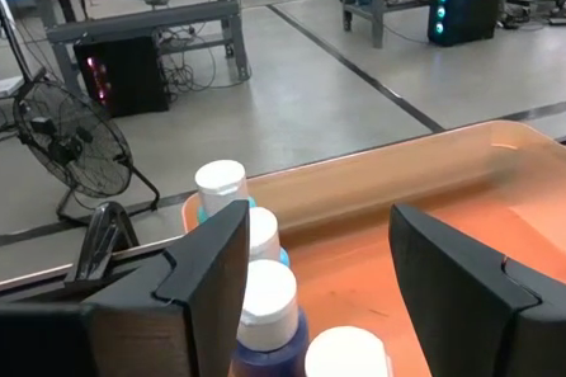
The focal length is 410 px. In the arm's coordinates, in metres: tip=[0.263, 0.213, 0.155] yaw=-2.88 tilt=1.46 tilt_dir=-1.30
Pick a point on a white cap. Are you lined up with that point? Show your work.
White cap: pixel (347, 354)
Going straight down, the gripper lands at: (313, 348)
Error right in the image ~ 0.011 m
Error up in the image ~ -0.003 m
Image right, in the arm's axes = (cos(yaw), sin(yaw)) = (cos(-2.88), sin(-2.88)) = (-0.966, -0.259)
Image up, in the arm's axes = (-sin(yaw), cos(yaw)) = (0.259, -0.966)
Move = error right * image right + error up * image up = 0.011 * (-0.966, -0.259) + (-0.003) * (0.259, -0.966) = (-0.011, 0.000) m
Target = tip + move = (0.263, 0.213) + (-0.011, 0.000) = (0.252, 0.213) m
Length of the move = sqrt((-0.011)**2 + 0.000**2) = 0.011 m
Lined up (within 0.02 m)? 0.011 < 0.02, so yes
